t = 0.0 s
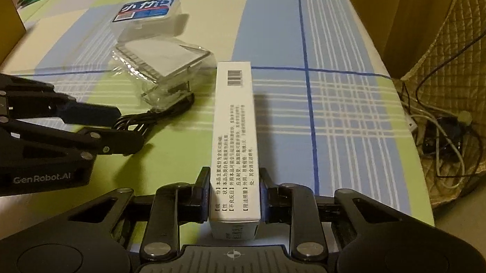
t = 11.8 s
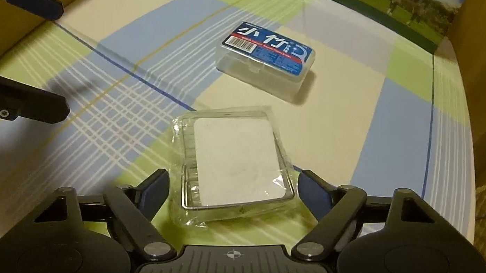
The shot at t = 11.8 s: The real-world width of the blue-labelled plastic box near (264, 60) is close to 8.0 centimetres.
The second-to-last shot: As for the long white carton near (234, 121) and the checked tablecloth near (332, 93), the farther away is the checked tablecloth.
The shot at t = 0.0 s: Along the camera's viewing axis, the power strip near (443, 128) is 49.1 centimetres out.
